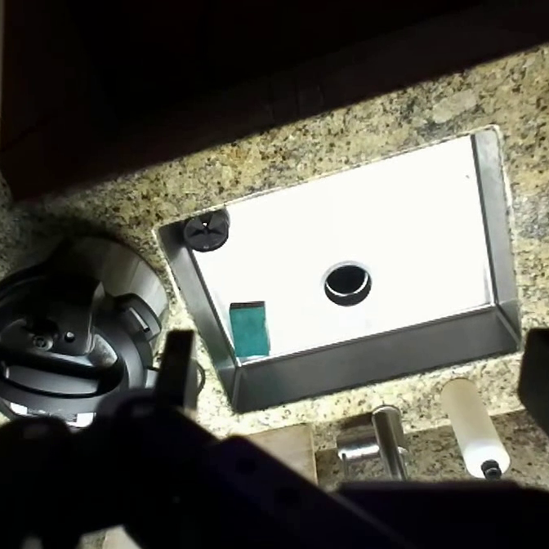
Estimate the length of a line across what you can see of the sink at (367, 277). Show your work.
Actual size ≈ 54.2 cm
Edges: (197, 327), (510, 237)
Apparent size = √((510 − 197)² + (327 − 237)²) = 326 px
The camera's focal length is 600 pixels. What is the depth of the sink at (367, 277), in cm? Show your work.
Distance from the camera = focal length × actual size / apparent size = 600 × 54.2 / 326 = 99.8 cm
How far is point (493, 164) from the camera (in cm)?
89.6
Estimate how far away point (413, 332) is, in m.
1.14
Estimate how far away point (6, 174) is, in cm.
91.8
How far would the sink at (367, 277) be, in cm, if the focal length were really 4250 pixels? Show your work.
Distance from the camera = focal length × actual size / apparent size = 4250 × 54.2 / 326 = 706.6 cm
